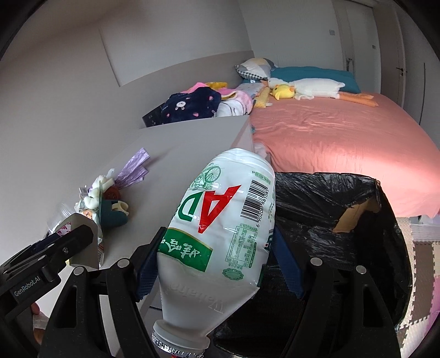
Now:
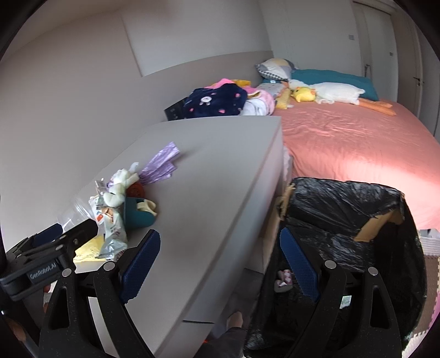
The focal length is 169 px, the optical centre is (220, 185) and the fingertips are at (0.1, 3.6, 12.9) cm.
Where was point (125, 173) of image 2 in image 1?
[102, 179]
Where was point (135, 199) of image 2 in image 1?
[110, 201]
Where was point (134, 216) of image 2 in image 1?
[108, 216]
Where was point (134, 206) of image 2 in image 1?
[109, 207]
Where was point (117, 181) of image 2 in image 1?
[95, 186]
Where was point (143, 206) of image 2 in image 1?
[117, 206]
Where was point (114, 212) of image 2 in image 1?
[93, 213]
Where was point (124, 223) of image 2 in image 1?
[100, 222]
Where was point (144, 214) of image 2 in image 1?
[118, 214]
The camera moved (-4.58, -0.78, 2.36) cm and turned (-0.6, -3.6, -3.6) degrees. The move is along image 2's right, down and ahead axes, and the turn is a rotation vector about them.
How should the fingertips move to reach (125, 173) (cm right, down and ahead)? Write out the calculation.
In image 1: (102, 179)
Lens distortion: too large to triangulate
Depth ≈ 24.8 cm
Right of the camera ≈ -15.7 cm
Down from the camera ≈ -1.9 cm
Offset = (right, down, depth) - fingertips = (-15.7, -1.9, 24.8) - (0.1, 3.6, 12.9) = (-15.8, -5.5, 11.9) cm
Between the fingers? no
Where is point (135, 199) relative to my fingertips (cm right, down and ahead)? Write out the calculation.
In image 1: (110, 201)
Lens distortion: too large to triangulate
Depth ≈ 23.7 cm
Right of the camera ≈ -13.2 cm
Down from the camera ≈ 2.2 cm
Offset = (right, down, depth) - fingertips = (-13.2, 2.2, 23.7) - (0.1, 3.6, 12.9) = (-13.3, -1.4, 10.8) cm
Between the fingers? no
